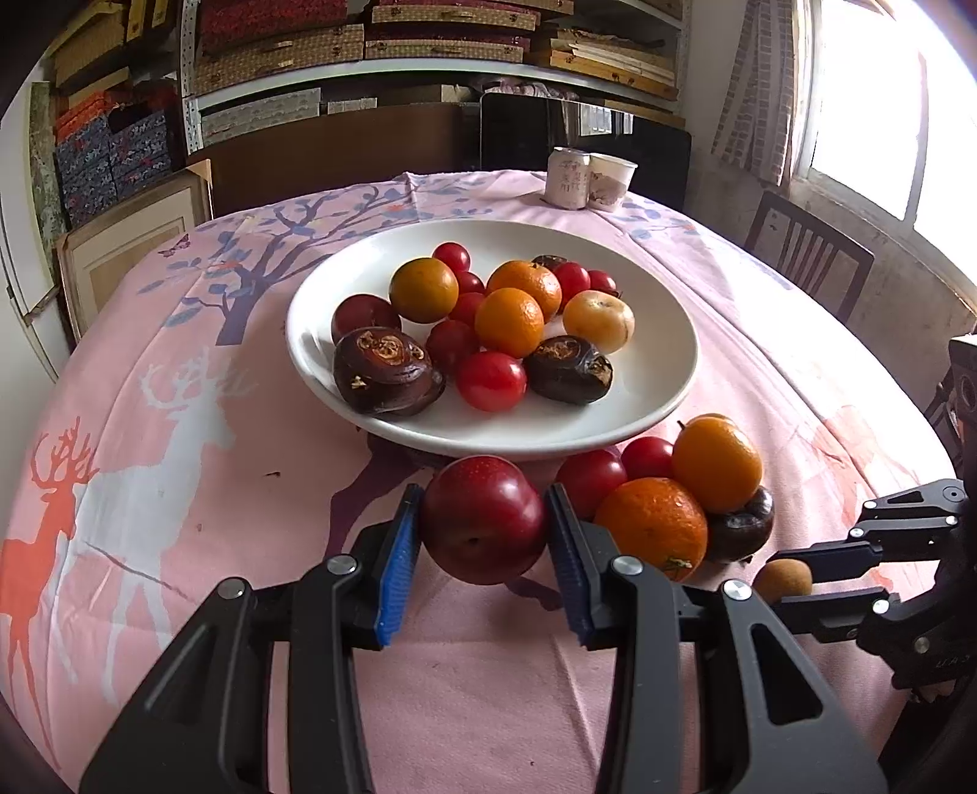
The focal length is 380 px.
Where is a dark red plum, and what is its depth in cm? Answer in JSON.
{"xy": [482, 520], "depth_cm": 9.9}
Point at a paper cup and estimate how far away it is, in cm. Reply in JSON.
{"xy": [610, 181], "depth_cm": 46.0}
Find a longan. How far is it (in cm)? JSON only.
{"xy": [782, 579], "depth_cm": 9.9}
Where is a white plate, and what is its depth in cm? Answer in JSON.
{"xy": [646, 391], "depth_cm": 19.5}
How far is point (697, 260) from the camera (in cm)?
37.9
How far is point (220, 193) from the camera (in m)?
0.802
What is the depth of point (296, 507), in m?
0.149
